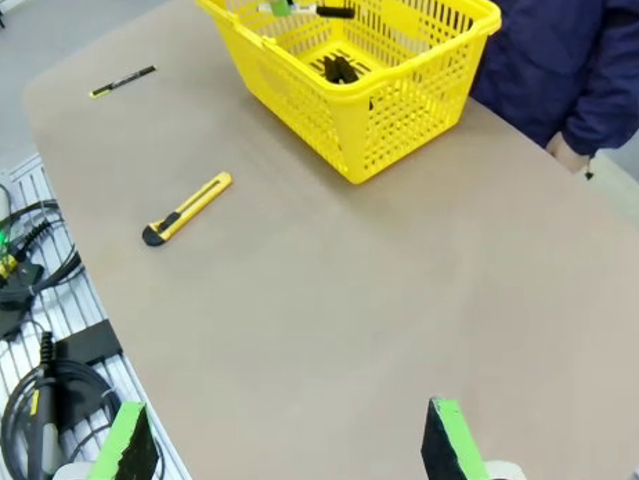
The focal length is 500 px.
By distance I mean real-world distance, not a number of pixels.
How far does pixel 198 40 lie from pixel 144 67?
12.0 cm

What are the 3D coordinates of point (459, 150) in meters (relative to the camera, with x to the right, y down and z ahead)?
(0.183, -0.116, 0.632)

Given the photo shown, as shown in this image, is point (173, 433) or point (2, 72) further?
point (2, 72)

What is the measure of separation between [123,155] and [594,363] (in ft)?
2.426

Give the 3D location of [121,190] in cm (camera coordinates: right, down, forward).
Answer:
(-30.7, -8.0, 74.1)

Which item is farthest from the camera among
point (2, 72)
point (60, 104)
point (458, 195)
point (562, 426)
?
point (2, 72)

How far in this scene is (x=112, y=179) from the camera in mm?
756

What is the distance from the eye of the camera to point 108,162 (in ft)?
2.556

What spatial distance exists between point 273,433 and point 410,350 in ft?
0.545

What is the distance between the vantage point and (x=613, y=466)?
0.396 metres

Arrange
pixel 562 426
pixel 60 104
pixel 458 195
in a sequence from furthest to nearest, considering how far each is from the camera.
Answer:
pixel 60 104
pixel 458 195
pixel 562 426

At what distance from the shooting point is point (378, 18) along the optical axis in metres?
0.693

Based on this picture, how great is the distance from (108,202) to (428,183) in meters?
0.472

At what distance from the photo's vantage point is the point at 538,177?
58.6 centimetres

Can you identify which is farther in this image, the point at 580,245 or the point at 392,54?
the point at 392,54

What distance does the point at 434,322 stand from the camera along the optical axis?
0.524m

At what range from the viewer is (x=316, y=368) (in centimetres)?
52.6

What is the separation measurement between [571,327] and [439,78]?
0.307 meters

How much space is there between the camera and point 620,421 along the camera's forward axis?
1.369 feet

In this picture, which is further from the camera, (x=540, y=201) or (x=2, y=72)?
(x=2, y=72)

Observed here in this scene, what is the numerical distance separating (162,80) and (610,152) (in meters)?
1.542

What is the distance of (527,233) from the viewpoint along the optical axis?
550 millimetres

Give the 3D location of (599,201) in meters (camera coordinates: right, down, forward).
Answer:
(0.343, -0.049, 0.552)
